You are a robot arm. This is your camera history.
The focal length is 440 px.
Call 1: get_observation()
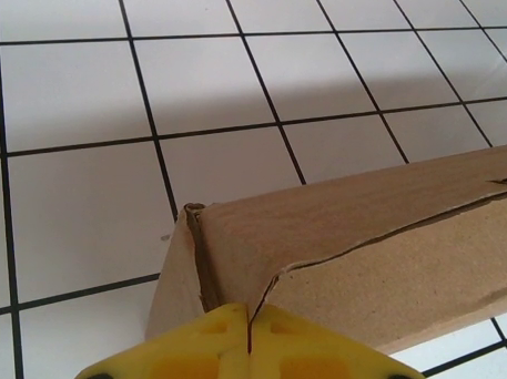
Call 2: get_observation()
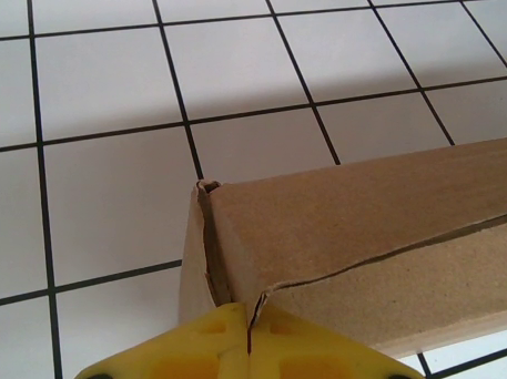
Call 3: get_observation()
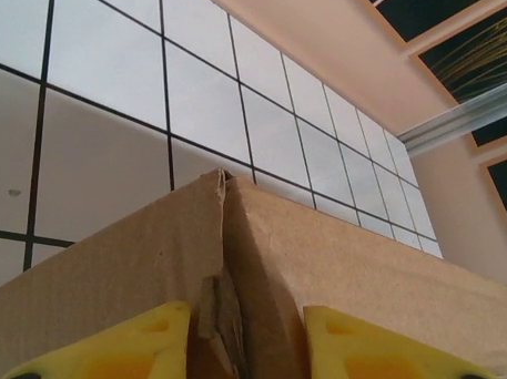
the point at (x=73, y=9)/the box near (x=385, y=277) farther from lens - the point at (x=73, y=9)
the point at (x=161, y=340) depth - 75 millimetres
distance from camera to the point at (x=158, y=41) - 367 millimetres
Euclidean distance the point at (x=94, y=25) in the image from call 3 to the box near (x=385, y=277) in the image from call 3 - 276 millimetres
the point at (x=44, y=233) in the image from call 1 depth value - 260 millimetres
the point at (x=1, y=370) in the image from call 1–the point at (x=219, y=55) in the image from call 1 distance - 272 millimetres
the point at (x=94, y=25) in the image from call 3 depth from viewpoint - 313 millimetres
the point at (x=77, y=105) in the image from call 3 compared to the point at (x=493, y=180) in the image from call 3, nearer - the point at (x=77, y=105) in the image from call 3
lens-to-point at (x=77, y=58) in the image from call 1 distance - 329 millimetres
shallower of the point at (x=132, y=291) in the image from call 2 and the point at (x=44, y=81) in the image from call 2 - the point at (x=132, y=291) in the image from call 2
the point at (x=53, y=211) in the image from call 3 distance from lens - 237 millimetres
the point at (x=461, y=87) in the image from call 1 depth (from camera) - 437 millimetres
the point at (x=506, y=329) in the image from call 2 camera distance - 282 millimetres
